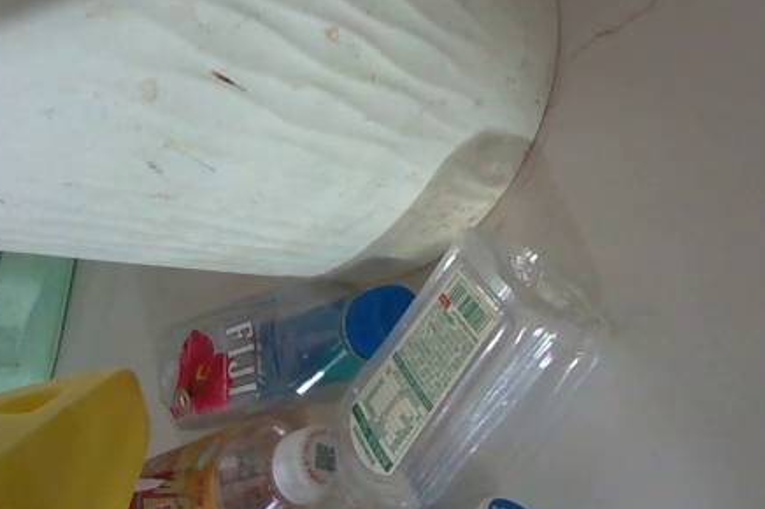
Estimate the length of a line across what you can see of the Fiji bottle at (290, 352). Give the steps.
Real span ≈ 4.7 cm
Endpoints: (277, 295), (302, 399)
Apparent span = sqrt((302 - 277)^2 + (399 - 295)^2) = 107 px
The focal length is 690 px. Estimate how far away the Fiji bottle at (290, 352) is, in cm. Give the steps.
Distance = focal length * real span / apparent span = 690 * 4.7 / 107 = 30.3 cm
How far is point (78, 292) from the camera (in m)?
0.56
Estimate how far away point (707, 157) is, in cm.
26.0
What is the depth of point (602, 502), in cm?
24.9
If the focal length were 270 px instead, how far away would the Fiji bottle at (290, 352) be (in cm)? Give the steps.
Distance = focal length * real span / apparent span = 270 * 4.7 / 107 = 11.9 cm
